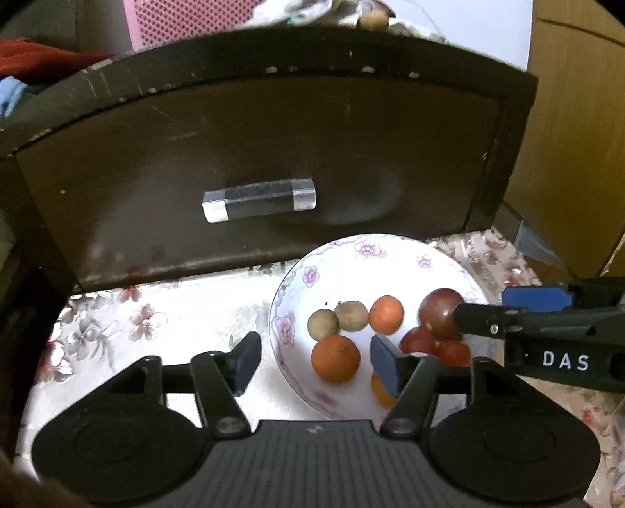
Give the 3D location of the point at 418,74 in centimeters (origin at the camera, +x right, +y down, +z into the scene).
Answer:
(8.0, -15.2, 17.7)

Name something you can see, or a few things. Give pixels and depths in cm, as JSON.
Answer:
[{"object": "white floral plate", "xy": [312, 273], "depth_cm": 26.1}, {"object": "drawer handle", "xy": [257, 199], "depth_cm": 21.9}, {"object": "dark red fruit", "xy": [441, 314], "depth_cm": 20.5}]

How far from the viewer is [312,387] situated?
7.52 inches

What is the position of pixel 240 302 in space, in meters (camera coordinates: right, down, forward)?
(-0.069, 0.029, 0.263)

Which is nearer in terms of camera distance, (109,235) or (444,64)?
(444,64)

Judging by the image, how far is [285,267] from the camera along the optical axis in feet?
0.936

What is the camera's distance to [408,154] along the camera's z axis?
0.762 ft

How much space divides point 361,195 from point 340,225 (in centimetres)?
3.6

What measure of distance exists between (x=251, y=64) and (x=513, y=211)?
2.833 ft

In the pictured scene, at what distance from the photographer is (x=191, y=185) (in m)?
0.214

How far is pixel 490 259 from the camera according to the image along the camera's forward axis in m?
0.297

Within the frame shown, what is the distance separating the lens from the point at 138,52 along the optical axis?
126 mm

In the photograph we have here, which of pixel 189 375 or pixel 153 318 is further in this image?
pixel 153 318

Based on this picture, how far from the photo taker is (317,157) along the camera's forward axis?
0.727 feet

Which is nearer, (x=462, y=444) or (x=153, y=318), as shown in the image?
(x=462, y=444)

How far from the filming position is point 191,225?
24.1cm

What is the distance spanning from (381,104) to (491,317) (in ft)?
0.563

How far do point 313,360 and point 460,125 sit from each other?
23.7 cm
